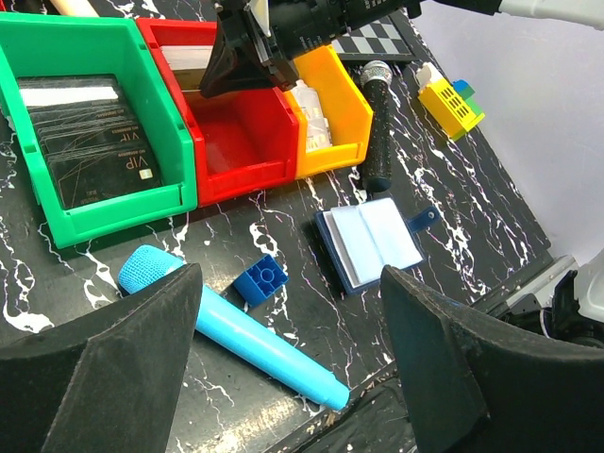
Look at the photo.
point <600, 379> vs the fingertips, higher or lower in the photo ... lower
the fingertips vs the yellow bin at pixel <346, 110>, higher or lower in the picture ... lower
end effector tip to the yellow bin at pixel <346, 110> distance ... 371 mm
